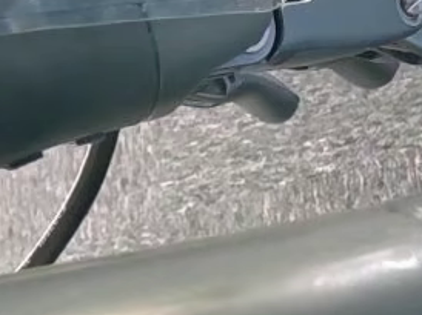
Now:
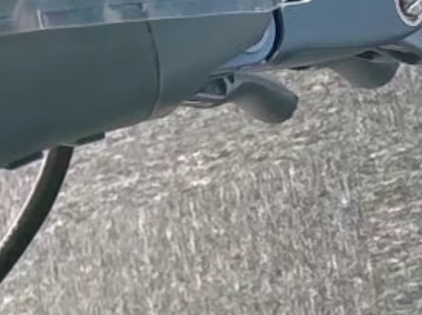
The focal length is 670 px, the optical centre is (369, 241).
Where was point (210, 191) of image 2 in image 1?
[334, 177]
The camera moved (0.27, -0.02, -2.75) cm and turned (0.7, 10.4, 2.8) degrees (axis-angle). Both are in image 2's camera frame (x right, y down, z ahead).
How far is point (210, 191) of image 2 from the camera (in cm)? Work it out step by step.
Match in image 1: (334, 177)
Lens distortion: small
With the camera's turn undone = (334, 177) rotated by (-0.7, -10.4, -2.8) degrees = (207, 189)
Shift in x = 207 − 210 = -3 px, too small to triangulate
Depth by eye ≈ 80.0 cm
